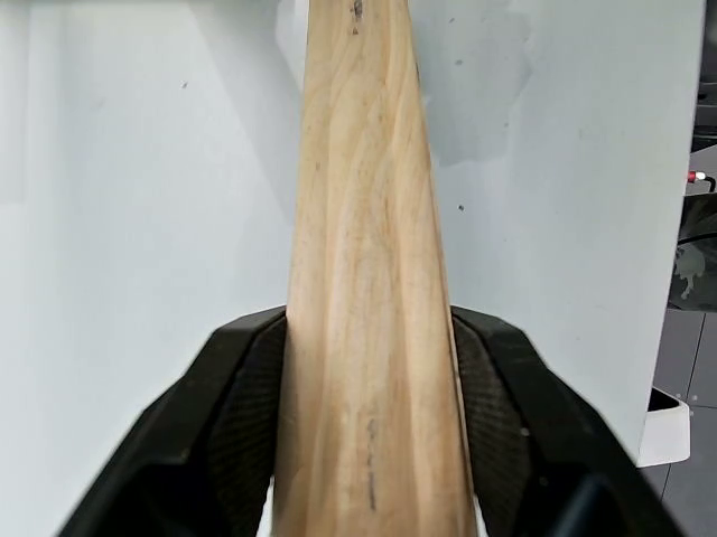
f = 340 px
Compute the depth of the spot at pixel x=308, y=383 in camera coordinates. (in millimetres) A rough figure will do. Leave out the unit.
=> 76
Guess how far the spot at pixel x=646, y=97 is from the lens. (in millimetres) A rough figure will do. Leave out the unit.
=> 186
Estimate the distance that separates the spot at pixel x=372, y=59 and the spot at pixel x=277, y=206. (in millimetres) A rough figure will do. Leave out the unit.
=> 123
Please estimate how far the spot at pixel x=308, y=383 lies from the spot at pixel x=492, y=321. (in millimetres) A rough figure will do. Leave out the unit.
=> 44
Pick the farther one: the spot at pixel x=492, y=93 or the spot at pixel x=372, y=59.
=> spot at pixel x=492, y=93
